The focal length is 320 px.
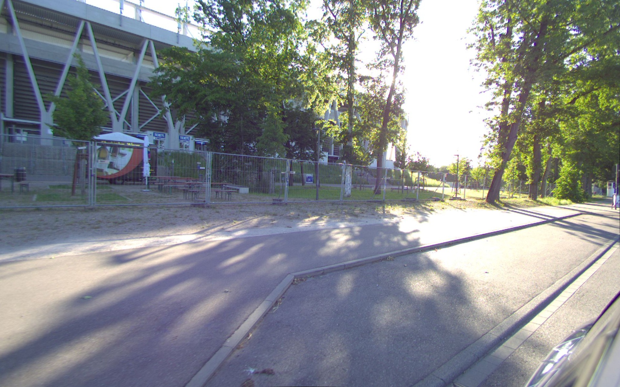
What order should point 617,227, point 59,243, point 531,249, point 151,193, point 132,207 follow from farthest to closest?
point 151,193 → point 617,227 → point 132,207 → point 531,249 → point 59,243

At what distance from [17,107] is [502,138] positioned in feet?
227

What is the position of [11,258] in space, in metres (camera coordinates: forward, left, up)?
(4.67, 4.29, -0.96)

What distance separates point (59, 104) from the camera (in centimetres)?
1262

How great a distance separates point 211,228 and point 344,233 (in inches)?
126

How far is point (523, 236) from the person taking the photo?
370 inches

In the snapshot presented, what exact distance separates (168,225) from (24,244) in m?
2.72

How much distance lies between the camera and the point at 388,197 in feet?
72.2

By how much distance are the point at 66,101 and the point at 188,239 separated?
10.5 m

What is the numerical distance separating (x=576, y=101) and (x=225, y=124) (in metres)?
29.7

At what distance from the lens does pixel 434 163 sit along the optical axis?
1831 inches

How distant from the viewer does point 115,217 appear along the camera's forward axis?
8.26 meters

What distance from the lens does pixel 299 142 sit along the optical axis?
1254 inches

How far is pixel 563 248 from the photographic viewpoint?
806 centimetres

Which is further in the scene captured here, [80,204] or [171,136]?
[171,136]

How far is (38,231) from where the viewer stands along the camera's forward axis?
6331 mm

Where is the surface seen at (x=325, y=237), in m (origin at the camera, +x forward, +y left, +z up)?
(7.29, -0.43, -1.04)

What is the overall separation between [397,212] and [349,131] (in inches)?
405

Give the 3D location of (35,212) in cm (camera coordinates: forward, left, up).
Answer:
(863, 727, -57)

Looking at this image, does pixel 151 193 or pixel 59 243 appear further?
pixel 151 193

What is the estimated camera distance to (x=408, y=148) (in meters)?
31.5

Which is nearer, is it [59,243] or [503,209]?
[59,243]

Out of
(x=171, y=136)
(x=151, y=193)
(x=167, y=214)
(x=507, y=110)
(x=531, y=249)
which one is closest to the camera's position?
(x=531, y=249)
